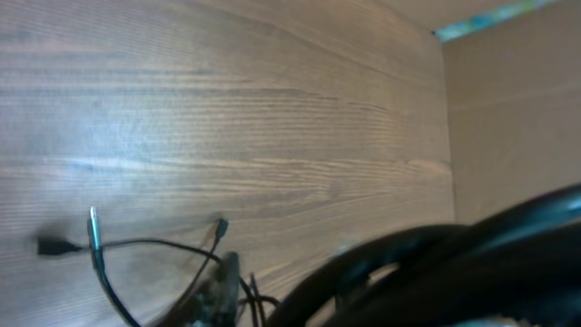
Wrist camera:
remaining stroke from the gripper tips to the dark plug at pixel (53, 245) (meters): 0.150
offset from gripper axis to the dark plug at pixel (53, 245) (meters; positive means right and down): [-0.233, 0.125]
